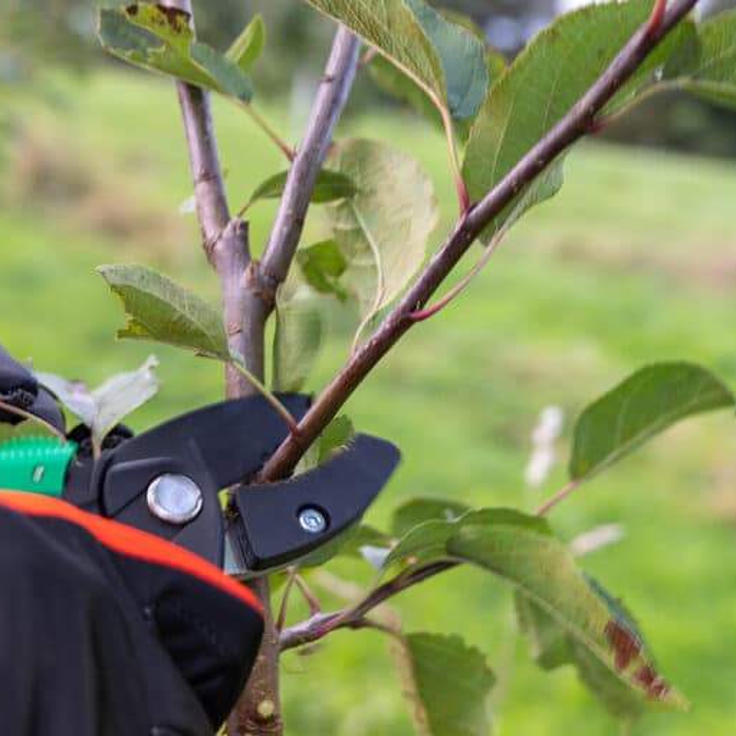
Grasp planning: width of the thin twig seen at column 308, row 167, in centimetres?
Something like 0.7 centimetres.

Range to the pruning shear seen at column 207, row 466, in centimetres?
Estimated at 40.3 centimetres.

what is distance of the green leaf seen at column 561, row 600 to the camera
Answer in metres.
I'd say 0.408 metres.

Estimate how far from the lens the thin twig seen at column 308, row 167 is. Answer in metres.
I'd say 0.464 metres.

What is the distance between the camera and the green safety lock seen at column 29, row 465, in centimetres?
37.4 centimetres from the camera.

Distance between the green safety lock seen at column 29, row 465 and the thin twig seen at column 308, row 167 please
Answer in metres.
0.132 metres or so.

